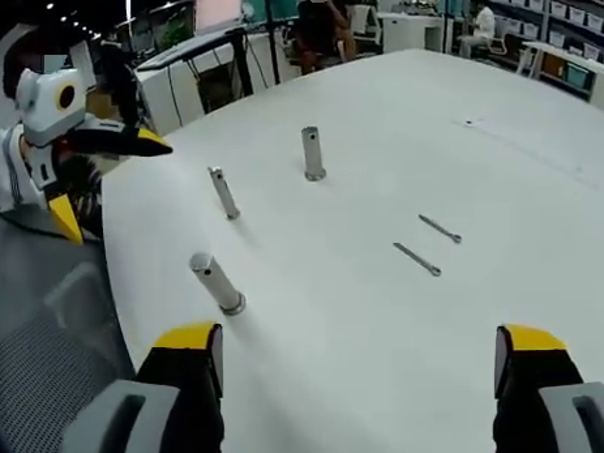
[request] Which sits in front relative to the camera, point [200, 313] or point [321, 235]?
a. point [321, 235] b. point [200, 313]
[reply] b. point [200, 313]
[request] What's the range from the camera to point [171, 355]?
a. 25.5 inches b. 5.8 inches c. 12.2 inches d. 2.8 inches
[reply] d. 2.8 inches
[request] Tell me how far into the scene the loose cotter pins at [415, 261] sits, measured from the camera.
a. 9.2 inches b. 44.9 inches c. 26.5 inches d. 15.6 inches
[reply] a. 9.2 inches
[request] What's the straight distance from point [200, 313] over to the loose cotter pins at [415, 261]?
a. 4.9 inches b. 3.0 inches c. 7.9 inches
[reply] c. 7.9 inches
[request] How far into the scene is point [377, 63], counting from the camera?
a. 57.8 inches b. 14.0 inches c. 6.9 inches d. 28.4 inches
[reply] d. 28.4 inches
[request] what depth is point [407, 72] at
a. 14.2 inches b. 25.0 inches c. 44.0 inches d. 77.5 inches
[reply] b. 25.0 inches
